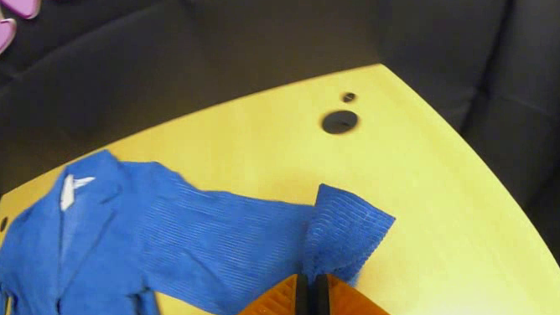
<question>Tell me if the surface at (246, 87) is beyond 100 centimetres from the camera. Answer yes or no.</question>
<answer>No</answer>
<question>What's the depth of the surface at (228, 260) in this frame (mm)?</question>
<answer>240 millimetres</answer>
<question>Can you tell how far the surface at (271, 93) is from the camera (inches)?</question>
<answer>17.9 inches</answer>
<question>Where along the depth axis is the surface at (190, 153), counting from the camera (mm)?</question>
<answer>379 millimetres</answer>
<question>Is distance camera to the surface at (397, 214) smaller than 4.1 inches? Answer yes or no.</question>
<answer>No</answer>
